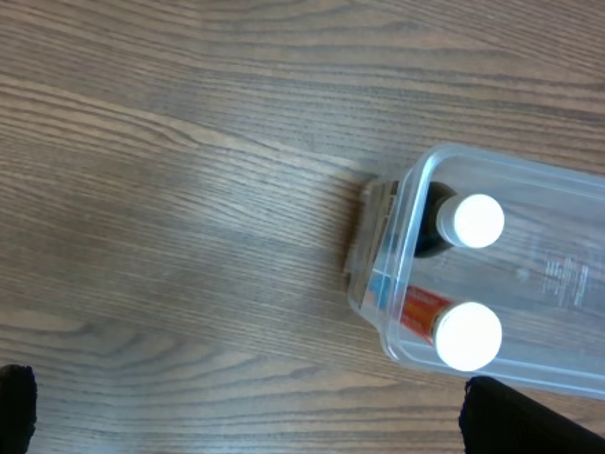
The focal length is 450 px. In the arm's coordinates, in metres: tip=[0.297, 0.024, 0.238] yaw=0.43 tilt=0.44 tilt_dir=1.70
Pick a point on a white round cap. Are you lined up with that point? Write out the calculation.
White round cap: pixel (467, 330)
Going straight down, the gripper lands at: (200, 265)
Offset right in the picture: about 0.125 m
Offset up in the picture: about -0.017 m
Picture right, in the arm's axes = (cos(yaw), sin(yaw)) = (cos(0.43), sin(0.43)) = (0.909, 0.417)
Picture up, in the arm's axes = (-sin(yaw), cos(yaw)) = (-0.417, 0.909)
Move = offset right * picture right + offset up * picture up = 0.125 * (0.909, 0.417) + (-0.017) * (-0.417, 0.909) = (0.121, 0.037) m
New position = tip + move = (0.297, 0.024) + (0.121, 0.037) = (0.418, 0.061) m
Distance to move = sqrt(0.121^2 + 0.037^2) = 0.127 m
Lined up (within 0.02 m)? 0.127 >= 0.02, so no
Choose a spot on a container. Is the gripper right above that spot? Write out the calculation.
Container: pixel (573, 278)
Going straight down, the gripper lands at: (200, 265)
Offset right in the picture: about 0.319 m
Offset up in the picture: about -0.012 m
Picture right, in the arm's axes = (cos(yaw), sin(yaw)) = (cos(0.43), sin(0.43)) = (0.909, 0.417)
Picture up, in the arm's axes = (-sin(yaw), cos(yaw)) = (-0.417, 0.909)
Move = offset right * picture right + offset up * picture up = 0.319 * (0.909, 0.417) + (-0.012) * (-0.417, 0.909) = (0.295, 0.122) m
New position = tip + move = (0.297, 0.024) + (0.295, 0.122) = (0.592, 0.146) m
Distance to move = sqrt(0.295^2 + 0.122^2) = 0.319 m
Lined up (within 0.02 m)? 0.319 >= 0.02, so no
